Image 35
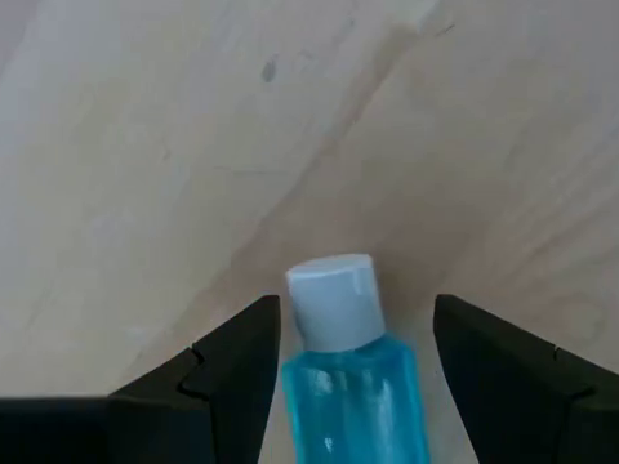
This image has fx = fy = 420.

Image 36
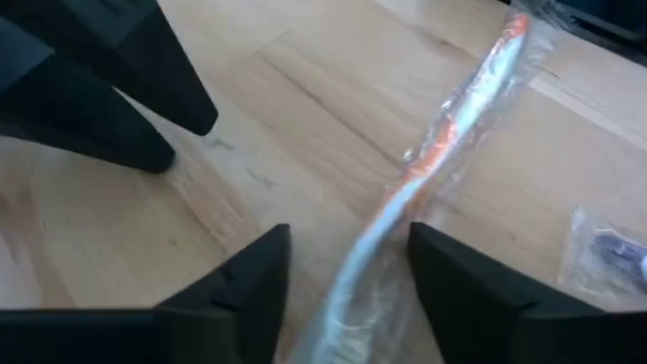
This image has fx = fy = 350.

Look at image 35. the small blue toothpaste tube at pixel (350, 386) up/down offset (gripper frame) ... 2 centimetres down
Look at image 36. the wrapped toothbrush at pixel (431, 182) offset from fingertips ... 3 centimetres right, 2 centimetres up, 1 centimetre forward
